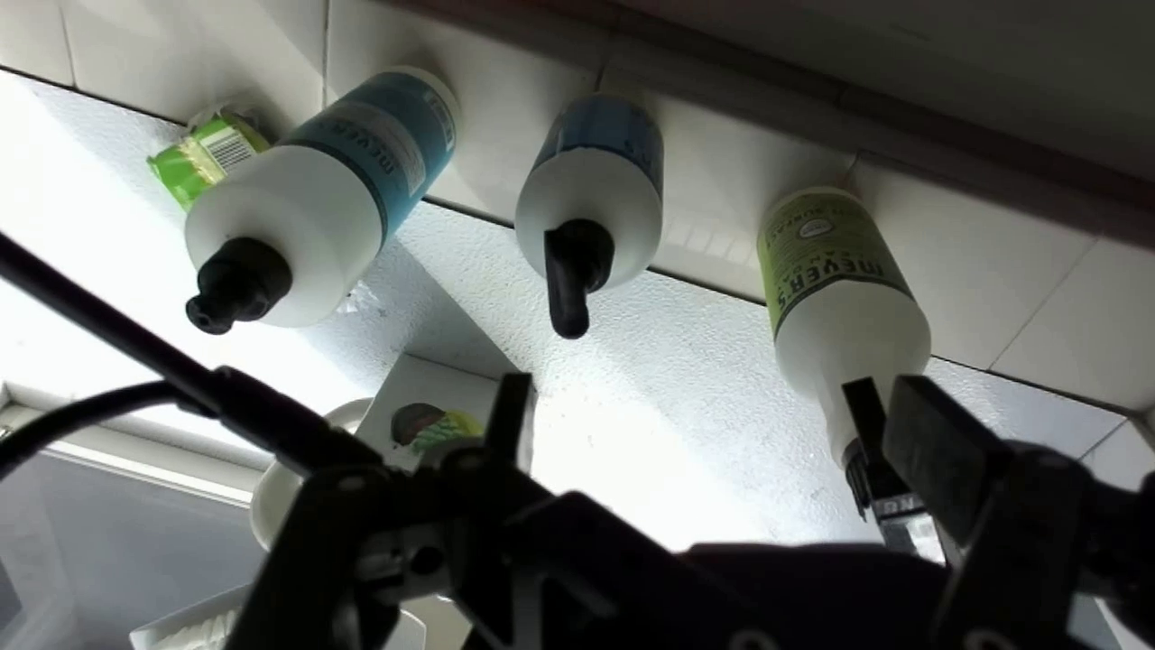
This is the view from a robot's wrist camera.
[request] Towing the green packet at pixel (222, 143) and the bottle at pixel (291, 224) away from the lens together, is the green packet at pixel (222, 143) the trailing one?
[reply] no
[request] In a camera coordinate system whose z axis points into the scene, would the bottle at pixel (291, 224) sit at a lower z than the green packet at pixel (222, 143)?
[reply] yes
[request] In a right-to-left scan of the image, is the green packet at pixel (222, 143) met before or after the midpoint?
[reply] after
